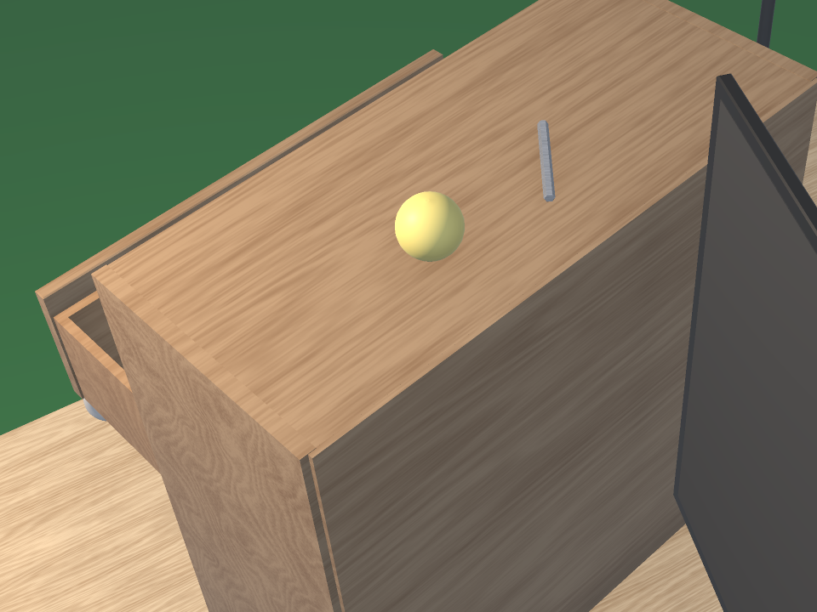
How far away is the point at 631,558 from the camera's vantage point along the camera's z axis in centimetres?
107.0

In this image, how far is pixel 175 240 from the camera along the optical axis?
0.809 m

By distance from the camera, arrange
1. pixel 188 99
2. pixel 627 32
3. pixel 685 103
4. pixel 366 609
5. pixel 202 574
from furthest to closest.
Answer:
1. pixel 188 99
2. pixel 202 574
3. pixel 627 32
4. pixel 685 103
5. pixel 366 609

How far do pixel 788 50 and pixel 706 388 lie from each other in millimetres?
2389

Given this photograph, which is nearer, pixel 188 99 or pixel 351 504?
pixel 351 504

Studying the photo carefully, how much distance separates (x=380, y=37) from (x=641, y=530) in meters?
2.299

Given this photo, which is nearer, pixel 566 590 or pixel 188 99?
pixel 566 590

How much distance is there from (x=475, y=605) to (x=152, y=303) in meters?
0.312

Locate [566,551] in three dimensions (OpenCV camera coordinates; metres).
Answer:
(0.113, 0.176, 0.973)

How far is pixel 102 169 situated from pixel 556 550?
217.0cm

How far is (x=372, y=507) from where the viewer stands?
2.471ft

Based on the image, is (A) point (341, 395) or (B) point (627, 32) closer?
(A) point (341, 395)

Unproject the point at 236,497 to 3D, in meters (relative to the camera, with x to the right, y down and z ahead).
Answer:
(-0.104, 0.116, 0.818)

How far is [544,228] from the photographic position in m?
0.792

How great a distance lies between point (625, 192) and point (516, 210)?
0.067 m

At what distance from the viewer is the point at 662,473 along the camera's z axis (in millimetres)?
1023

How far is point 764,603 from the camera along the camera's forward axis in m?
0.800

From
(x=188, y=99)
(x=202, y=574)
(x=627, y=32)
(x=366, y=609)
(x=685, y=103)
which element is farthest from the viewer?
(x=188, y=99)

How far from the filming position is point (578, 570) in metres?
1.007

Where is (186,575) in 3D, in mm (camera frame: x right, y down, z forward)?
(-183, 223, 1118)

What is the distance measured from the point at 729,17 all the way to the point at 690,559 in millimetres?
2286

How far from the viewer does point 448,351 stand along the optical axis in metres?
0.731

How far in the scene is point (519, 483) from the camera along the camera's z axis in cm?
86.5
